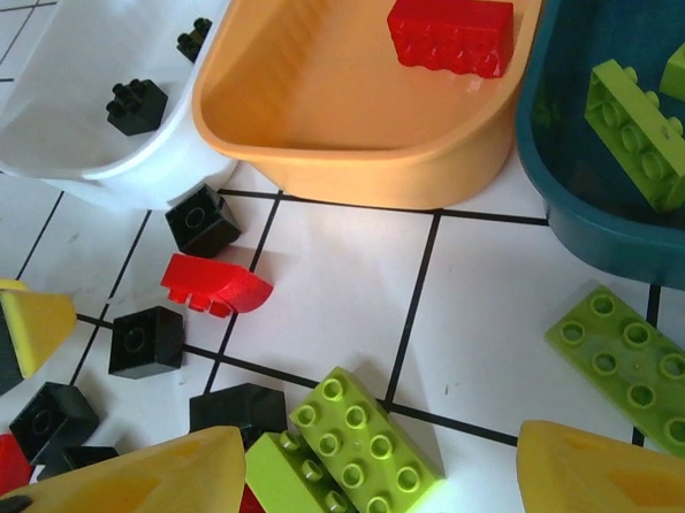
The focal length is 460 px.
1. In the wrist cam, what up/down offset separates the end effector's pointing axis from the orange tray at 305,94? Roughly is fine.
Up by 2 inches.
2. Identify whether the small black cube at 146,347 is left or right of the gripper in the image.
Left.
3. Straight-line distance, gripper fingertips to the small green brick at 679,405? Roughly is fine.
5 inches.
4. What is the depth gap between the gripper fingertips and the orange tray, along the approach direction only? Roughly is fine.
10 inches.
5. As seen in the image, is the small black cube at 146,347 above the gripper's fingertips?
Yes.
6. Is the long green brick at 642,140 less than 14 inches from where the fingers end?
Yes.
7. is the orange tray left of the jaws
Yes.
